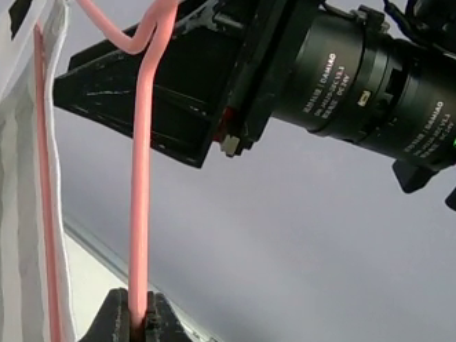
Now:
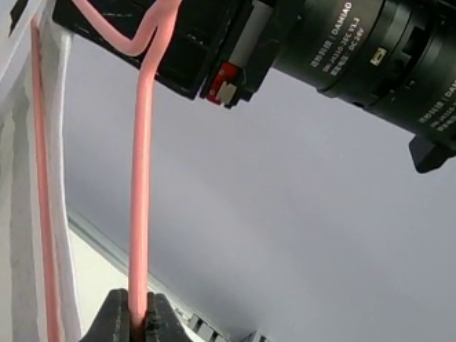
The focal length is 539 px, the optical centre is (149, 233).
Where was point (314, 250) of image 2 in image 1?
[327, 273]
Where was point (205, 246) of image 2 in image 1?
[221, 270]
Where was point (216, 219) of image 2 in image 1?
[231, 244]
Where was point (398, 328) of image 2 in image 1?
out of view
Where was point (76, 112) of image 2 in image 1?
[96, 142]
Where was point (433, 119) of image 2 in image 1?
moved
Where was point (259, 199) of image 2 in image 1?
[272, 224]
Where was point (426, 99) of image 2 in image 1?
moved
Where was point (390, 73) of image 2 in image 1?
moved
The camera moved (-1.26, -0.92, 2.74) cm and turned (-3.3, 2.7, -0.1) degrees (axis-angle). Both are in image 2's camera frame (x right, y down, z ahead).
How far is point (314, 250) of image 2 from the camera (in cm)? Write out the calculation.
Match in image 1: (327, 273)
Lens distortion: small
Without the rotation = (327, 273) rotated by (3.3, -2.7, 0.1) degrees = (299, 242)
Disparity in x = 299 - 314 = -15 px
Pixels from centre = 299 - 149 = 150 px
Depth = (focal length * move right - pixels from centre * move ahead) / disparity = (539 * (-1.26) - 150 * 2.74) / (-15) = (-679.14 - 411) / (-15) = -1090.14 / (-15) = 72.7 cm
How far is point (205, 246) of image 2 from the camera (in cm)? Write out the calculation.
Match in image 1: (221, 270)
Lens distortion: small
Without the rotation = (221, 270) rotated by (3.3, -2.7, 0.1) degrees = (195, 239)
Disparity in x = 195 - 205 = -10 px
Pixels from centre = 195 - 149 = 46 px
Depth = (focal length * move right - pixels from centre * move ahead) / disparity = (539 * (-1.26) - 46 * 2.74) / (-10) = (-679.14 - 126.04) / (-10) = -805.18 / (-10) = 80.5 cm
